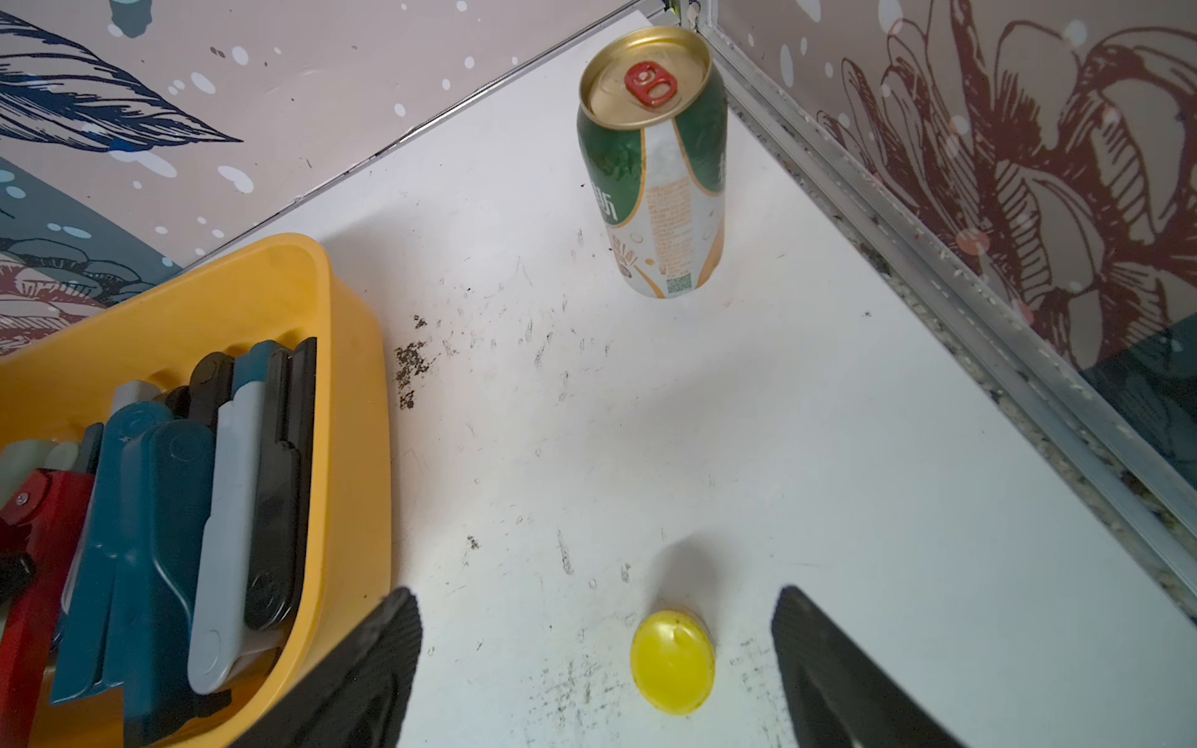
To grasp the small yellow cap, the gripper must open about 3 cm.
